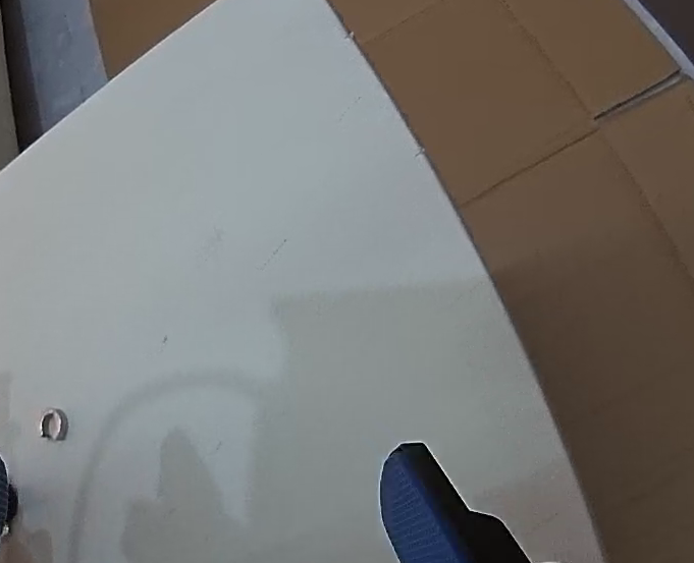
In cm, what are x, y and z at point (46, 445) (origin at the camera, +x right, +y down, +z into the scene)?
(-11.2, 6.3, 21.2)

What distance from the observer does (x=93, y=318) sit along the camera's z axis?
220 millimetres

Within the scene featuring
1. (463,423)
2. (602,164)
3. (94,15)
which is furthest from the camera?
(94,15)

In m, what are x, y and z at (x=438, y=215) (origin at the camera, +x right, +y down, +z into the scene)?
(0.027, -0.019, 0.181)

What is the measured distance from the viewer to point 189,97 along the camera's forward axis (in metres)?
0.23

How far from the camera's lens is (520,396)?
0.521 feet

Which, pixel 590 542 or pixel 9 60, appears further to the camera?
pixel 9 60

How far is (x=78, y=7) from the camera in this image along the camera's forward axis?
989 millimetres

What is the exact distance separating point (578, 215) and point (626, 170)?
7.2 centimetres

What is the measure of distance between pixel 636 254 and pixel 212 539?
52.2 cm

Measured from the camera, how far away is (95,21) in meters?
0.96

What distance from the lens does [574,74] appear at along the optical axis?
63.9 cm

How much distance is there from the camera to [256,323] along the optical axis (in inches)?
7.65

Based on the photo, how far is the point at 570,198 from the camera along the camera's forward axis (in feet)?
2.00

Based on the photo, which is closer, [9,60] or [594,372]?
[594,372]

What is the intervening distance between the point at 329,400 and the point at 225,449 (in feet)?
0.12

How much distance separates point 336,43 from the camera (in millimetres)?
210

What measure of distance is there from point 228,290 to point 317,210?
3.9cm

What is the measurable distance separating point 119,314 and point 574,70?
1.956 feet

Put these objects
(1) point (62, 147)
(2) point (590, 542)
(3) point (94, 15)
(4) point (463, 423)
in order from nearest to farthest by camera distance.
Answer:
1. (2) point (590, 542)
2. (4) point (463, 423)
3. (1) point (62, 147)
4. (3) point (94, 15)

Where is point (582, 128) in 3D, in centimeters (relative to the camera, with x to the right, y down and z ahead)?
(25.6, -15.7, 62.2)

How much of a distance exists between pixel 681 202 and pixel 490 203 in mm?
204

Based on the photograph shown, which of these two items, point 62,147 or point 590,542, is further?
point 62,147
